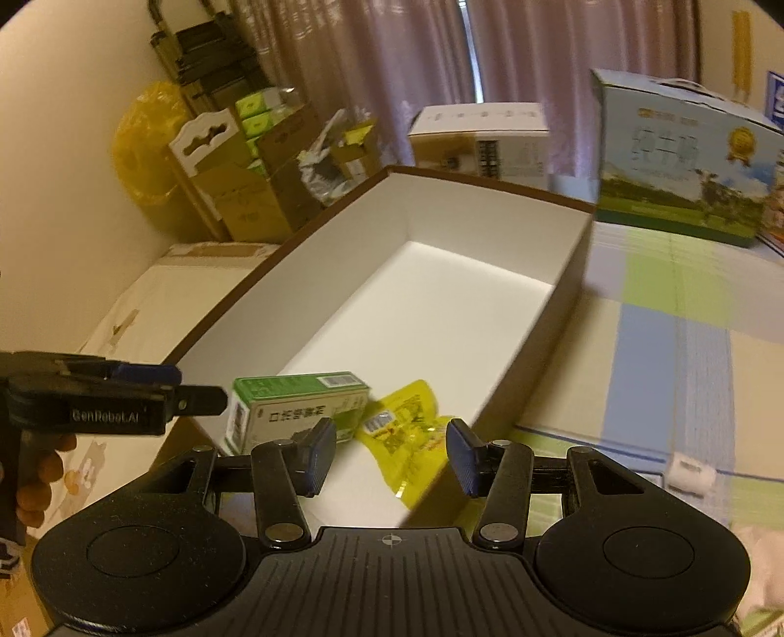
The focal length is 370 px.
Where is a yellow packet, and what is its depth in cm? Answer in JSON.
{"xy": [404, 429], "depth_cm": 30.4}
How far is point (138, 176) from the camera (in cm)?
102.0
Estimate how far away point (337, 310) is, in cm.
41.7
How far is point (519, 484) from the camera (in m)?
0.071
